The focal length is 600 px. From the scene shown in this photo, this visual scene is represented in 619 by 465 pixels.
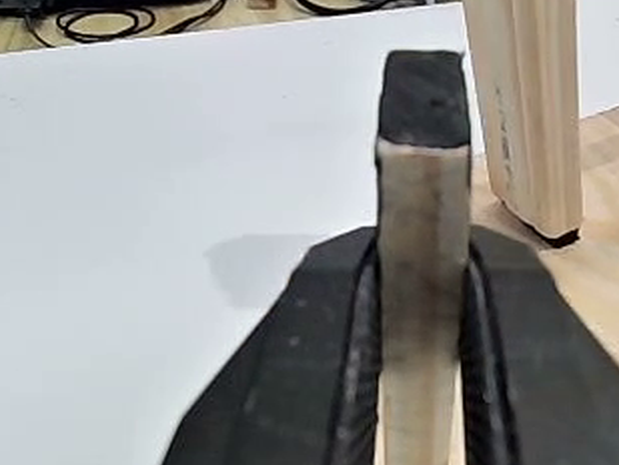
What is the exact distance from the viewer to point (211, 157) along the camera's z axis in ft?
1.099

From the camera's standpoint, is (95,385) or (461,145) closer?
(461,145)

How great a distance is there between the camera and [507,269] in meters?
0.078

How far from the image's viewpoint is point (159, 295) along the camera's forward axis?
263 mm

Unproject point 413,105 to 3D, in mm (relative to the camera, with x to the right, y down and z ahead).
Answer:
(14, -17, 81)

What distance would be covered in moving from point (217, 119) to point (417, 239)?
29.9 centimetres

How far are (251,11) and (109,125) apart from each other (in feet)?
0.591

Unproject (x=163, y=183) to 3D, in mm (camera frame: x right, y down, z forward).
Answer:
(-71, -25, 321)

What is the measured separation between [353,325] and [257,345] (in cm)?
1.1

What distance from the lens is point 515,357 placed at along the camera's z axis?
0.208 ft

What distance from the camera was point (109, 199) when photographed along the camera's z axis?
12.42 inches

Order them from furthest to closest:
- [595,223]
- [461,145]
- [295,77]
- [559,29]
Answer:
[295,77]
[595,223]
[559,29]
[461,145]

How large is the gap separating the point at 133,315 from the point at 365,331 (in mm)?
199

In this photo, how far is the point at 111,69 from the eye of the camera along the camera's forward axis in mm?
421

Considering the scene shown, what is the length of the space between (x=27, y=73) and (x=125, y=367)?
0.262m

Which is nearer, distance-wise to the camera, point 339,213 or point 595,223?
point 595,223

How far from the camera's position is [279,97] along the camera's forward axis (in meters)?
0.376

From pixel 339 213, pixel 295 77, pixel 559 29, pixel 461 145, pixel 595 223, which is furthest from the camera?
pixel 295 77

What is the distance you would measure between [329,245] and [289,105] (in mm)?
292

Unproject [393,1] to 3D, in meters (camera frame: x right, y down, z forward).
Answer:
(0.067, -0.185, 0.480)

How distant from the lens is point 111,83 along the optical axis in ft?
1.333

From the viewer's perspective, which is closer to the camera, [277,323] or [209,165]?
[277,323]

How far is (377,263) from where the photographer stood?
8.3cm
